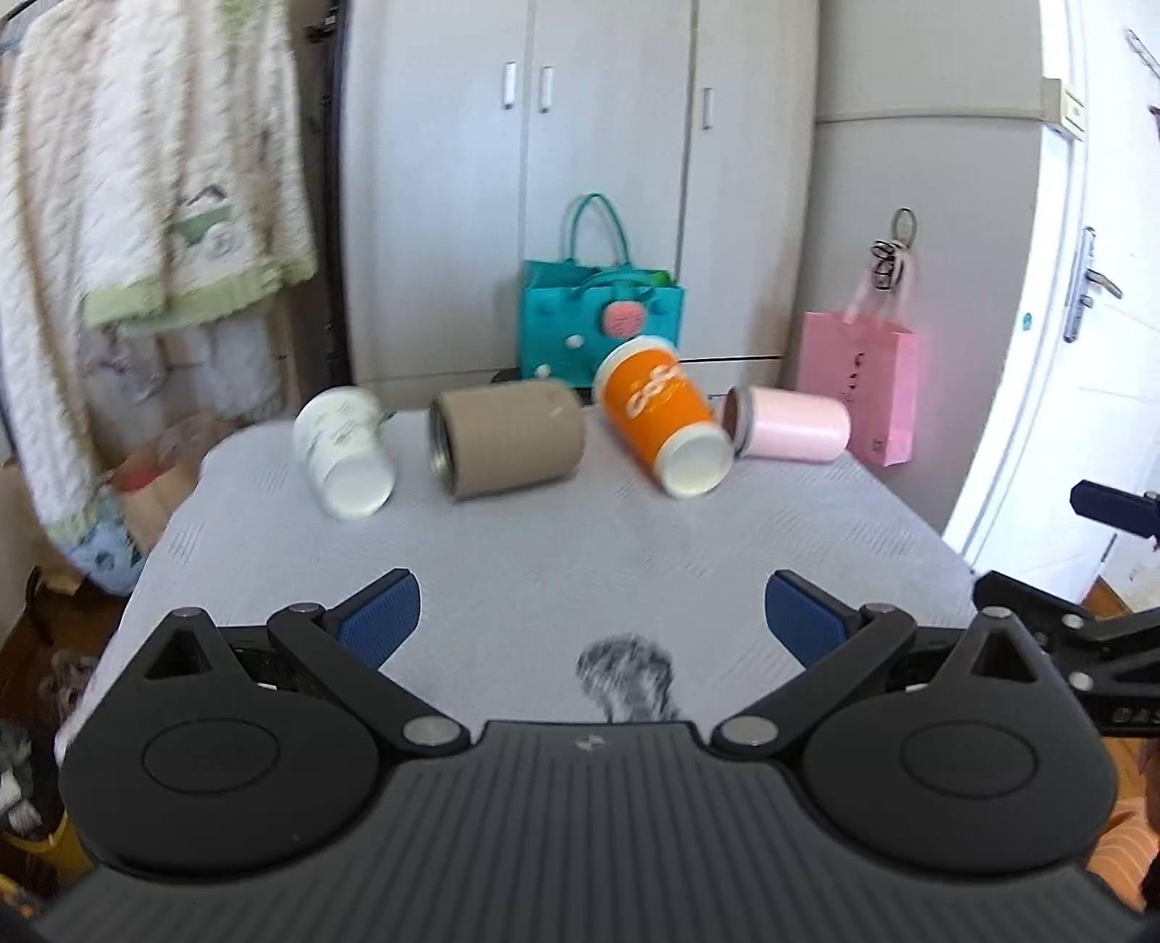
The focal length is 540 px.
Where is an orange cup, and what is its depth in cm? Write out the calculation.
Pixel: (642, 387)
Edges: (627, 441), (701, 395)
Apparent span = √((701 − 627)² + (441 − 395)²) = 87 px
Real span ≈ 7.1 cm
Depth = focal length × real span ÷ apparent span = 540 × 7.1 ÷ 87 = 44.1 cm
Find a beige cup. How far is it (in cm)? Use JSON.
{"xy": [501, 437], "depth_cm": 36.6}
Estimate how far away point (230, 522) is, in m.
0.33
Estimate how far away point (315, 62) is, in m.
0.93
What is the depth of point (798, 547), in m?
0.37
